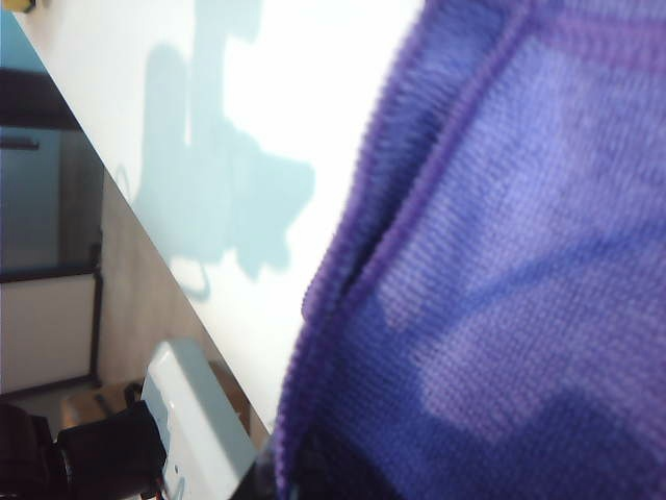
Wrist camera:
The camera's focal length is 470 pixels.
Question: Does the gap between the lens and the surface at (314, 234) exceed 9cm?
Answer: Yes

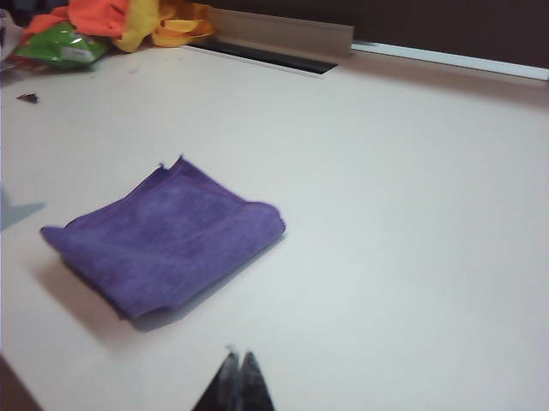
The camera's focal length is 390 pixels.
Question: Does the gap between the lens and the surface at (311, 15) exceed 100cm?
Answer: No

